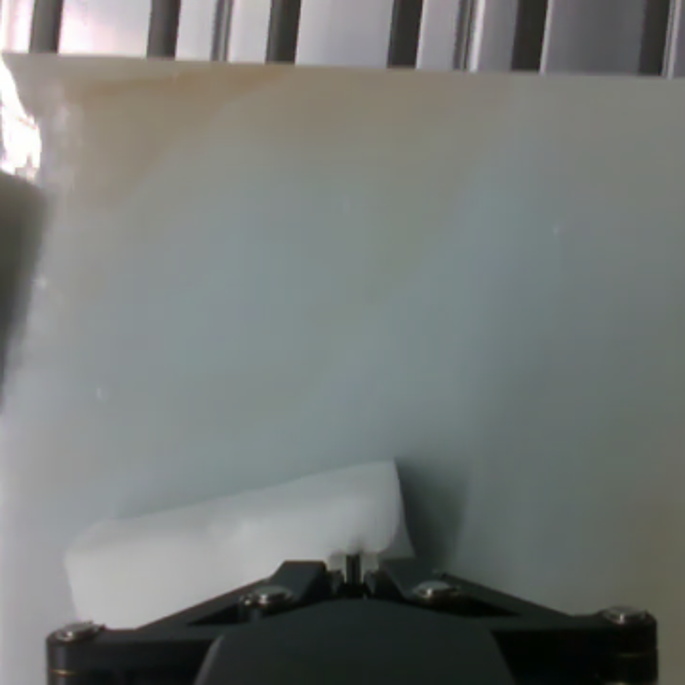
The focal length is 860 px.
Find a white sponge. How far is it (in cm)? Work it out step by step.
Position in the image: (156, 562)
Edges: (70, 586), (400, 511)
Size in pixels = √((400 - 70)² + (586 - 511)²) = 338 px
Physical size ≈ 10.8 cm
Depth = focal length × physical size / size in pixels = 860 × 10.8 / 338 = 27.5 cm
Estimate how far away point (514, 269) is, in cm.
27.5
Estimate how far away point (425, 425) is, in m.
0.278
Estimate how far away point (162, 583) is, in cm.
26.1
